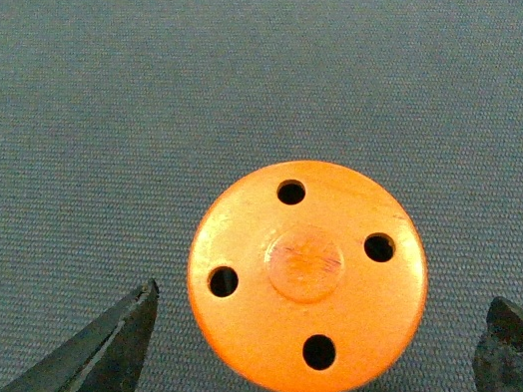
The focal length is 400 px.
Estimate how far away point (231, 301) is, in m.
0.075
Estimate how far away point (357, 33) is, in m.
0.210
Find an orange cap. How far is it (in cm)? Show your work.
Position in the image: (307, 276)
Edge pixels: (199, 229), (416, 327)
Apparent span = √((416 - 199)² + (327 - 229)²) = 238 px
Real span ≈ 4.6 cm
Distance = focal length × real span / apparent span = 400 × 4.6 / 238 = 7.7 cm
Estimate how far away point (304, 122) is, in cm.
18.4
